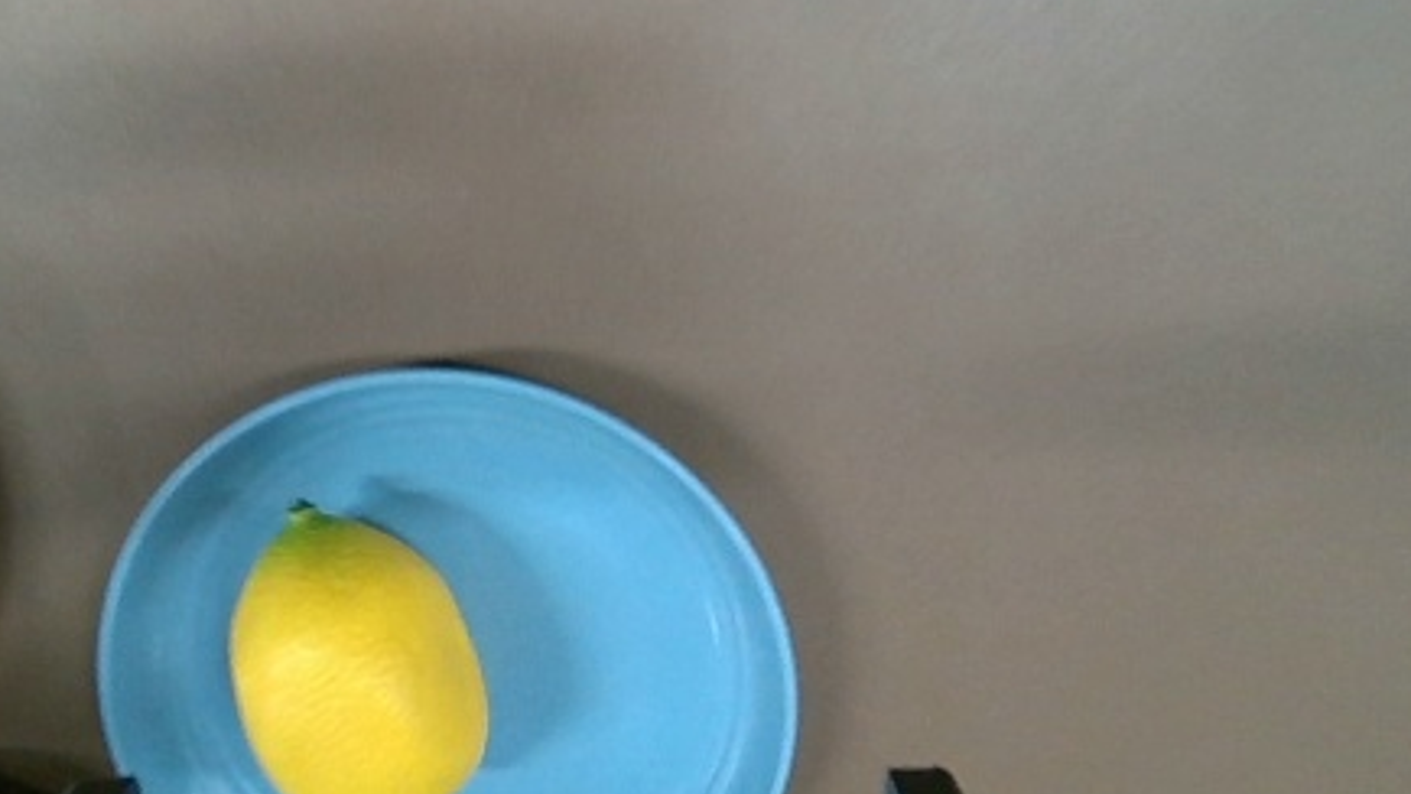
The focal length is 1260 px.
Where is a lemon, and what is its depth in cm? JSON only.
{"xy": [359, 691], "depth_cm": 31.1}
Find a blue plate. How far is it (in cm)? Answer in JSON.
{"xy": [619, 603], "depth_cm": 36.0}
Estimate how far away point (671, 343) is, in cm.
35.2
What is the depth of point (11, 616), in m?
0.383
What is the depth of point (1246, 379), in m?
0.345
